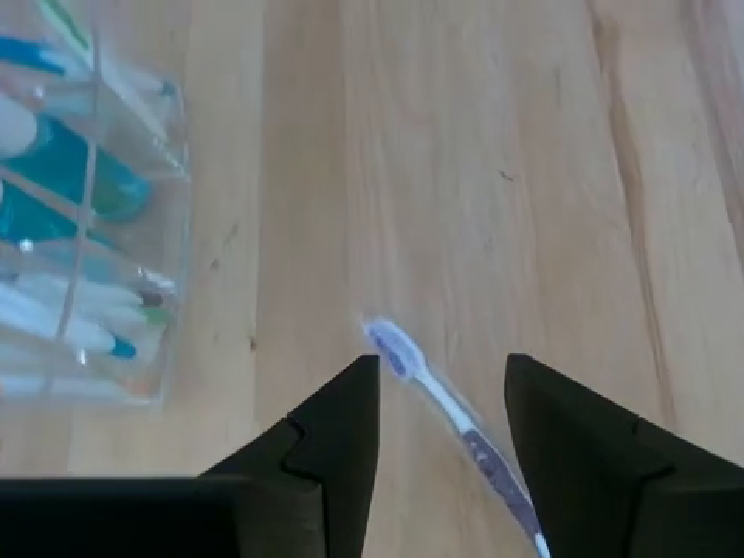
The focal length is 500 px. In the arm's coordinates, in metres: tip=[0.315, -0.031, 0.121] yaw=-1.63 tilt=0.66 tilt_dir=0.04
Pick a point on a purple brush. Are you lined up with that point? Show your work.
Purple brush: at (439, 406)
Spot straight below the gripper: (436, 410)
Error right in the picture ≈ 0.002 m
Error up in the picture ≈ 0.001 m
Picture right, in the arm's axes = (cos(yaw), sin(yaw)) = (cos(-1.63), sin(-1.63)) = (-0.059, -0.998)
Picture up, in the arm's axes = (-sin(yaw), cos(yaw)) = (0.998, -0.059)
Move = error right · picture right + error up · picture up = 0.002 · (-0.059, -0.998) + 0.001 · (0.998, -0.059) = (0.001, -0.002) m
New position = tip + move = (0.315, -0.031) + (0.001, -0.002) = (0.316, -0.033) m
Distance to move = √(0.001² + (-0.002)²) = 0.002 m
Lined up (within 0.02 m)? 0.002 < 0.02, so yes
